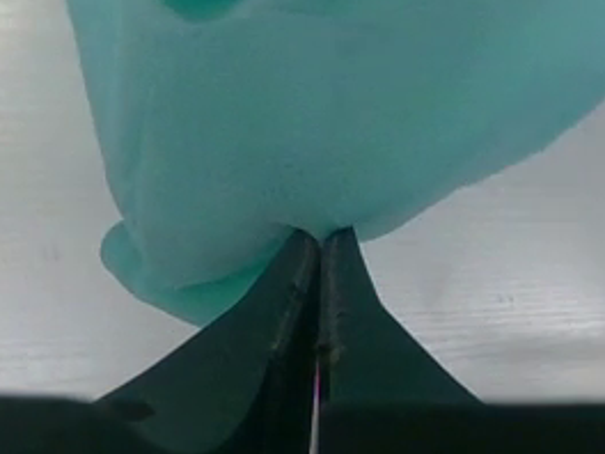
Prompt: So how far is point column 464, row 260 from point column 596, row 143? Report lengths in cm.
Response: 7.5 centimeters

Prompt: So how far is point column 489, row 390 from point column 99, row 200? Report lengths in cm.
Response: 17.8 centimeters

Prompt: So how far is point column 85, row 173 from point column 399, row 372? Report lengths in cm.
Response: 24.9 centimeters

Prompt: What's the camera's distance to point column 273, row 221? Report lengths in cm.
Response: 20.4 centimeters

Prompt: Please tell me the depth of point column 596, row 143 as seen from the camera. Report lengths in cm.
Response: 36.8 centimeters

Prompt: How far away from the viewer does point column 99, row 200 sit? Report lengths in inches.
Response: 12.6 inches

